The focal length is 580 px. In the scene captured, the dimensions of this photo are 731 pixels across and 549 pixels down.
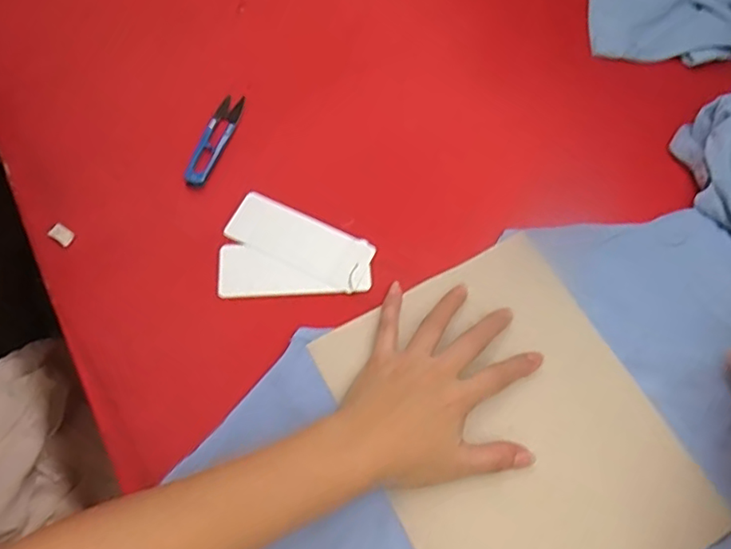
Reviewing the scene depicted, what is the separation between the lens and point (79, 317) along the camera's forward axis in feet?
1.474

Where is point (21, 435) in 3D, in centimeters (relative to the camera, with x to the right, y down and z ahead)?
(-33.6, 15.7, 56.4)

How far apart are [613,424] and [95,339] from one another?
0.391m

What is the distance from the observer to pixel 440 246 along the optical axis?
49.9cm

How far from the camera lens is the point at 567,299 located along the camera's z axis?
18.30 inches

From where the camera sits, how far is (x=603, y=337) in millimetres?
452

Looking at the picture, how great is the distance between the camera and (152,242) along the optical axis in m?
0.469

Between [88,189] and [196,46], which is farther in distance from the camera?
[196,46]

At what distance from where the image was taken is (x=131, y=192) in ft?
1.572

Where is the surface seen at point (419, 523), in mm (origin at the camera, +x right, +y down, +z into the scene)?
(36, 168, 391)

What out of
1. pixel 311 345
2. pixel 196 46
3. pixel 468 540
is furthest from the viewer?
pixel 196 46

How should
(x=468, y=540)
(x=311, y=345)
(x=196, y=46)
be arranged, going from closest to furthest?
(x=468, y=540), (x=311, y=345), (x=196, y=46)

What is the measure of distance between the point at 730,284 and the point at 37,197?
0.567 metres

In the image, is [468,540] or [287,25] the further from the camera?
[287,25]

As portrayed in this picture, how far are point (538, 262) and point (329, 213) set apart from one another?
0.585 feet

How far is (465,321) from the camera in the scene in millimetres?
451

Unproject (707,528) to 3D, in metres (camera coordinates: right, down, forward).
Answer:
(0.226, 0.168, 0.381)

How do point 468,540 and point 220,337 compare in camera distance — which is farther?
point 220,337

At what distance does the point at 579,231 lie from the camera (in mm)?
485

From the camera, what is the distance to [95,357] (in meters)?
0.436

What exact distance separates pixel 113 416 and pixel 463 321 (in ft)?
0.882

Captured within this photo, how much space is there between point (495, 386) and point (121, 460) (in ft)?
0.873

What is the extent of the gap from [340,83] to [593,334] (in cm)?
32.5
